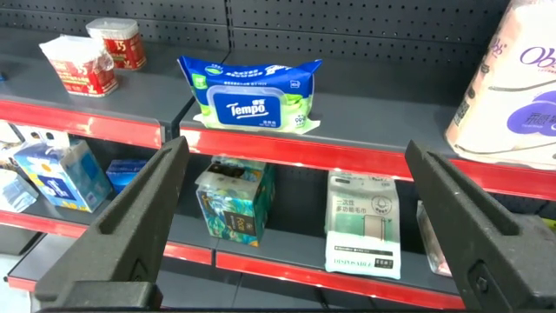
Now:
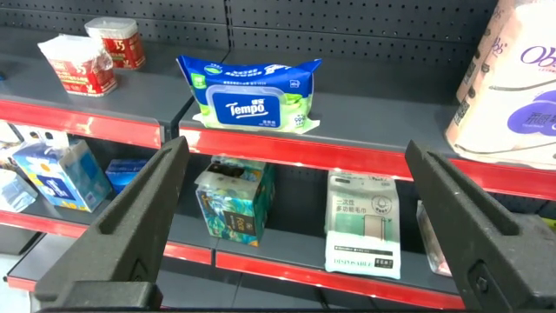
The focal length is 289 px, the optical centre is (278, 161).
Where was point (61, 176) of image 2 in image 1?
[62, 177]
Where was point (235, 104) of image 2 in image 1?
[236, 105]
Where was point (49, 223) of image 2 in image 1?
[50, 223]
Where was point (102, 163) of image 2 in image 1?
[103, 163]
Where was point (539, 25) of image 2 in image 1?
[538, 26]
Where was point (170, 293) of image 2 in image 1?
[170, 293]
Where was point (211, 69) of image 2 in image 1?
[212, 70]
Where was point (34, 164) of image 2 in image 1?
[35, 164]
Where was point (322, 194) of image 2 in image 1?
[322, 194]
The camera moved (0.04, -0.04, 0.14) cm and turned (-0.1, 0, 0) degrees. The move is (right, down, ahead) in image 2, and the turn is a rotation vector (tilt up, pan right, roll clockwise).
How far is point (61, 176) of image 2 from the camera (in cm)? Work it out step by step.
Same point in image 1: (62, 177)
Lens distortion: small
Corrected for the turn = (62, 177) rotated by (0.1, 0, 0) degrees = (62, 176)
Disparity in x = 62 - 61 = 1 px, too small to triangulate
Depth: about 69.6 cm
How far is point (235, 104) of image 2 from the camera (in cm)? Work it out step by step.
Same point in image 1: (236, 105)
Lens distortion: small
Corrected for the turn = (236, 105) rotated by (0.1, 0, 0) degrees = (236, 104)
Disparity in x = 236 - 235 = 1 px, too small to triangulate
Depth: about 39.6 cm
